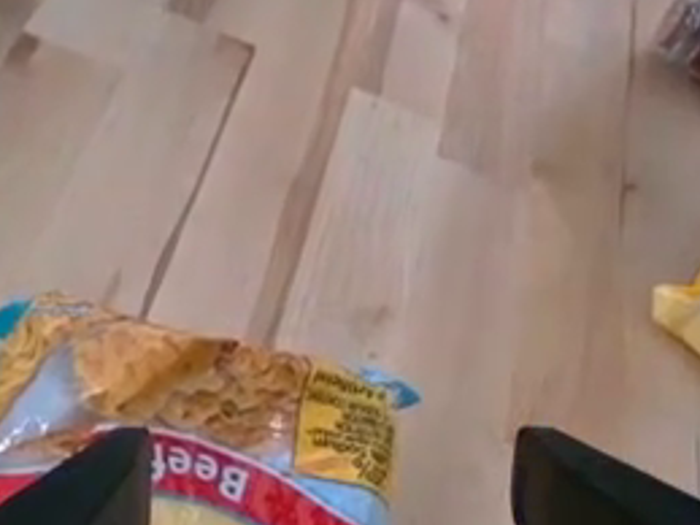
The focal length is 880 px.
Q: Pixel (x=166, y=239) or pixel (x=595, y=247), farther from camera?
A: Pixel (x=595, y=247).
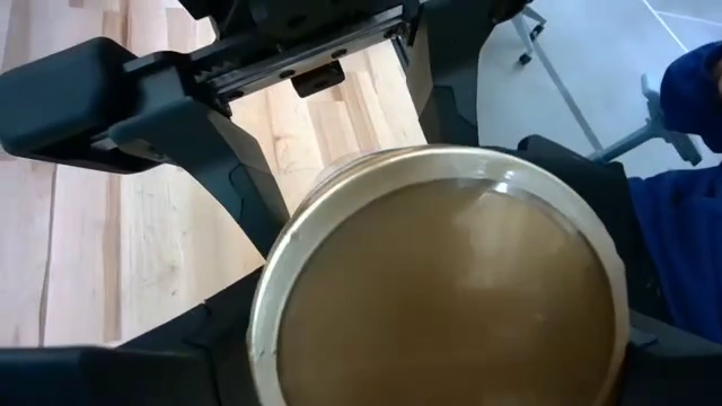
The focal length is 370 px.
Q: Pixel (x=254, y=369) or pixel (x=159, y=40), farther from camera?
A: Pixel (x=159, y=40).
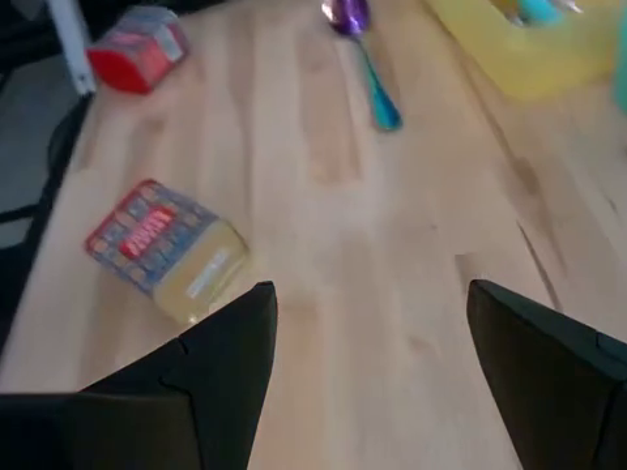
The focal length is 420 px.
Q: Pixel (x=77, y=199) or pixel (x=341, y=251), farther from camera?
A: Pixel (x=77, y=199).
